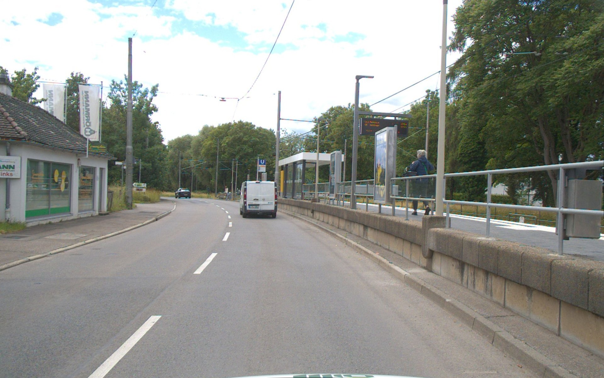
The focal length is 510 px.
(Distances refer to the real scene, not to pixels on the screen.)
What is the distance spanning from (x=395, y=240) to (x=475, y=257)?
4.70 metres

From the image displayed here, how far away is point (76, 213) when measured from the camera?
20.6m

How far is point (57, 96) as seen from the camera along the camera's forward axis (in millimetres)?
30803

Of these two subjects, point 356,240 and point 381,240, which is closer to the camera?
point 381,240

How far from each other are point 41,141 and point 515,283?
16.1 meters

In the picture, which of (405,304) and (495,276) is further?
(405,304)

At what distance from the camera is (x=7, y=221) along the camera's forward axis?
615 inches

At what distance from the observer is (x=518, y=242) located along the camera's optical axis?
21.7 ft

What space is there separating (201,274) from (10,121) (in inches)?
425

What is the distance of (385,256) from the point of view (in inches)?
435

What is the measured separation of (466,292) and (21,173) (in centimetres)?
1407

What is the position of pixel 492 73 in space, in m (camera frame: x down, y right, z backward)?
(-6.60, 11.41, -31.24)

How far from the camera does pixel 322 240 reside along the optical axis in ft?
53.1

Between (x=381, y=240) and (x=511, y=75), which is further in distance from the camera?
(x=511, y=75)

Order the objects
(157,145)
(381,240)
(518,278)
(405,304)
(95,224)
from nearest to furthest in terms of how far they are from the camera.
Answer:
(518,278) → (405,304) → (381,240) → (95,224) → (157,145)

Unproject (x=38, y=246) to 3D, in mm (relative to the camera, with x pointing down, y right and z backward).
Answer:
(1424, -6660, -12611)

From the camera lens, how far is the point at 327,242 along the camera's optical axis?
15.4 m

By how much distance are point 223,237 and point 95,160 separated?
990 centimetres

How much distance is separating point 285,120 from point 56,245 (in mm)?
31964

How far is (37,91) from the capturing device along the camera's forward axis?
24.7 m

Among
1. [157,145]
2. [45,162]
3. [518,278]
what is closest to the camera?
[518,278]

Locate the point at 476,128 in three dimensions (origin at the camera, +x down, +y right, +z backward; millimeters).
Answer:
(-3908, 12001, -36037)

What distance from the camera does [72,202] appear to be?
20328mm
